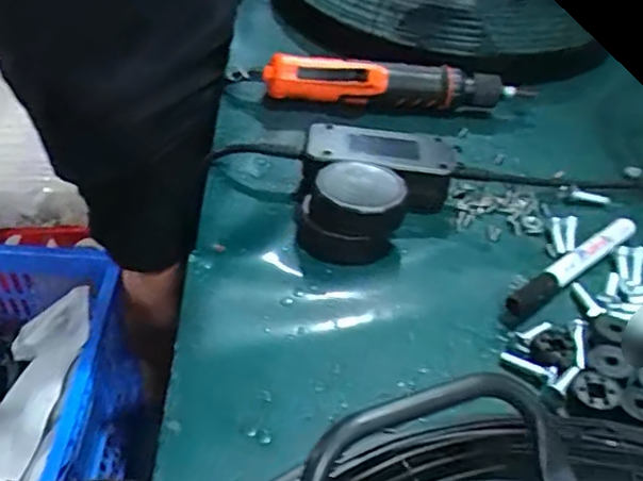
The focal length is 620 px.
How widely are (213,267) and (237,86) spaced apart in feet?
0.817

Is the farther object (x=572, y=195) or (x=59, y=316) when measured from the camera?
(x=59, y=316)

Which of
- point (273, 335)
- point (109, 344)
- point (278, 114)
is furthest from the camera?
point (109, 344)

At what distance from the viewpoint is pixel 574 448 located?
1.015ft

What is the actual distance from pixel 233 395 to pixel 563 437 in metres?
0.179

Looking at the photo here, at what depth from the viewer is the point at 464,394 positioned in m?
0.241

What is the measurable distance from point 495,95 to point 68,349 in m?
0.608

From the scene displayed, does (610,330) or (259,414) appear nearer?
(259,414)

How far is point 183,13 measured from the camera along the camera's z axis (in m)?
0.599

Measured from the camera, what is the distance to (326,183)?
16.80 inches

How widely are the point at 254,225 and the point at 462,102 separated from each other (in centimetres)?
28.9

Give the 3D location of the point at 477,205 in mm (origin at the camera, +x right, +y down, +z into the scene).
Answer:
(127, -28, 503)

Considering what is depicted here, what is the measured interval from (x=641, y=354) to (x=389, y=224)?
0.583 ft

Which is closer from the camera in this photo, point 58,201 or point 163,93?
point 163,93

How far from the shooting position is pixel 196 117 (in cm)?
61.3

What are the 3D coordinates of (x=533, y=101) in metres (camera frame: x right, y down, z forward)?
(0.228, -0.149, 0.663)

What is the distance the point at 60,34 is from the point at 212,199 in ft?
0.815

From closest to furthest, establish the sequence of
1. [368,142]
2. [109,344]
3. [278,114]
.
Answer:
[368,142] → [278,114] → [109,344]

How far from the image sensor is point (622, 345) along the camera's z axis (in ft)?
1.267

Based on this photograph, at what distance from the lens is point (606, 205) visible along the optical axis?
20.47 inches

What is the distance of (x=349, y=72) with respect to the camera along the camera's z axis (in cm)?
59.0

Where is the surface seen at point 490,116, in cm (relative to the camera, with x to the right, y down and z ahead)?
(17.6, -13.0, 64.4)

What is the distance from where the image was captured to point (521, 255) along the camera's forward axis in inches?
18.33
